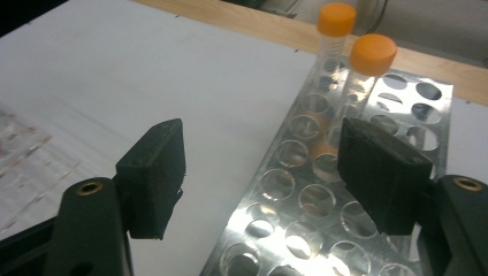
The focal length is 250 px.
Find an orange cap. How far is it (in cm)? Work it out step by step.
Pixel: (373, 53)
Edges: (366, 74), (379, 34)
Size in pixels = √((379 − 366)² + (74 − 34)²) = 42 px
Real size ≈ 2.2 cm
Distance from the camera = focal length × real size / size in pixels = 250 × 2.2 / 42 = 13.1 cm
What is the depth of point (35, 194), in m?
0.224
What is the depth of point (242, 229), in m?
0.130
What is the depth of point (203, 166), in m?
0.237
